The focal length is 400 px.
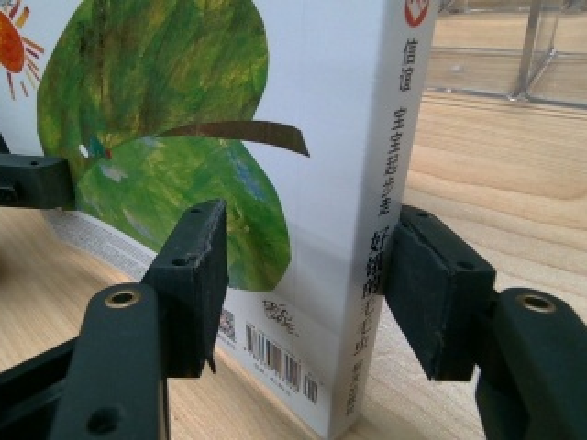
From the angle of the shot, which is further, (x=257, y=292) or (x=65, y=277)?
(x=65, y=277)

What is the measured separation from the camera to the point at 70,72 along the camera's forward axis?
127 mm

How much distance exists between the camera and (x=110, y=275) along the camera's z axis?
0.674ft

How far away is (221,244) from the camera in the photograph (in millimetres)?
89

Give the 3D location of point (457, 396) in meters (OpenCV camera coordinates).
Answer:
(0.051, 0.056, 0.127)

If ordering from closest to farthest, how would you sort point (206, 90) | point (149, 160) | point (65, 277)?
point (206, 90), point (149, 160), point (65, 277)

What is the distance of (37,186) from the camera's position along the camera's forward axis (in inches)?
6.30

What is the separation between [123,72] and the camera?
104 mm

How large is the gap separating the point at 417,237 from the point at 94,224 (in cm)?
15.1

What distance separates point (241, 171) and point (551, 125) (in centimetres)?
17.3

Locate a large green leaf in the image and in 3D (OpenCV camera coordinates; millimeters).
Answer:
(162, 120), at (-34, -26, 102)

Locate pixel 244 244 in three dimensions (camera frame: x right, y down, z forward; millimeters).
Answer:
(-12, 6, 99)

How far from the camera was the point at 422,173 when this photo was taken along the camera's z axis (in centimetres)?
19.6

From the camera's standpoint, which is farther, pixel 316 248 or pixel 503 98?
pixel 503 98

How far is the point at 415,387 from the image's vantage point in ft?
0.43

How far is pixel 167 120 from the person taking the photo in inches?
3.95

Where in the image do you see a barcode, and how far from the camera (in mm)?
(283, 360), 109 mm

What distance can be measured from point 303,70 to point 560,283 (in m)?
0.13

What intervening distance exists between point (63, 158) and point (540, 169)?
8.12 inches
